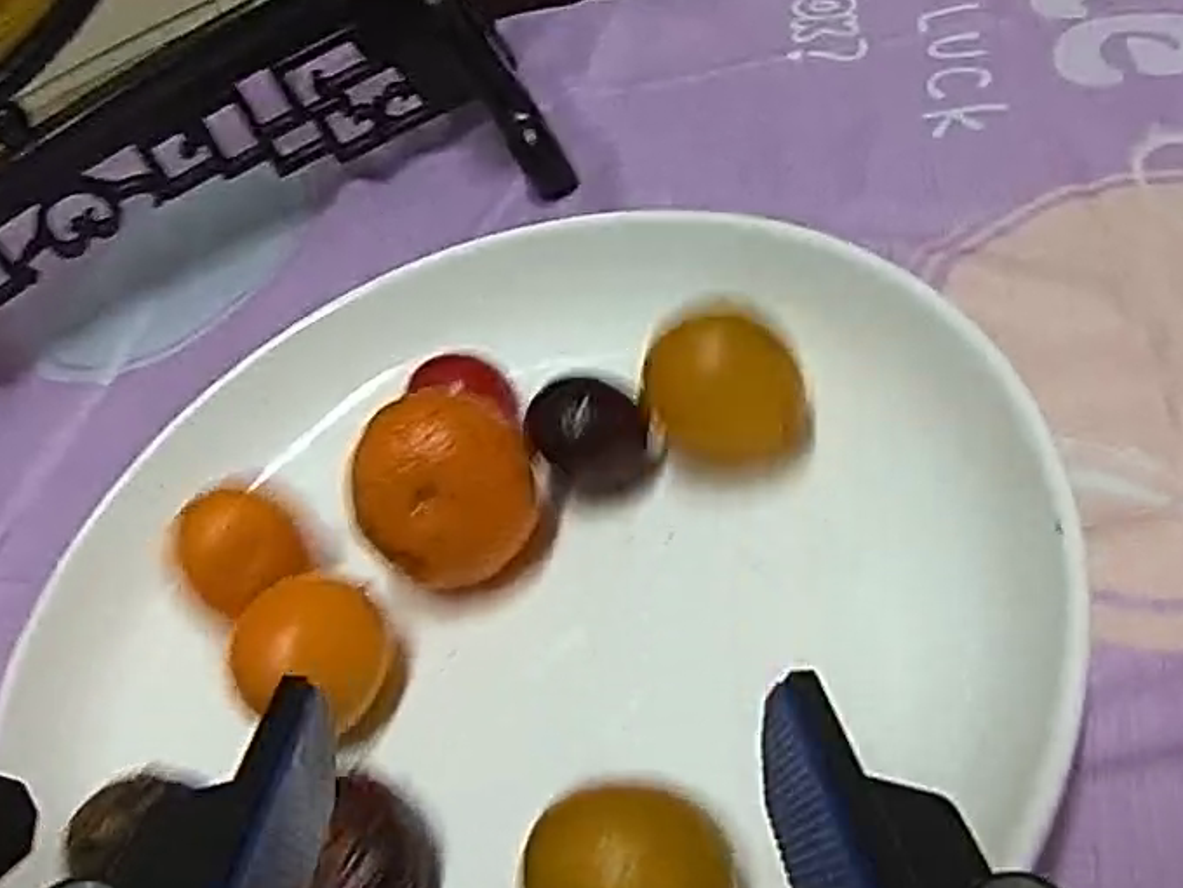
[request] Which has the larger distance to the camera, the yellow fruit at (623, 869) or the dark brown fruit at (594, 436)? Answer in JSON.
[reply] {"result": "dark brown fruit"}
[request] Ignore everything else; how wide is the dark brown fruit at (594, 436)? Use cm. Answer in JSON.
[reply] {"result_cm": 3.1}
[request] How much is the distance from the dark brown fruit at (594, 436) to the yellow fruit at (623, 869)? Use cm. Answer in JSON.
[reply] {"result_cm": 10.9}
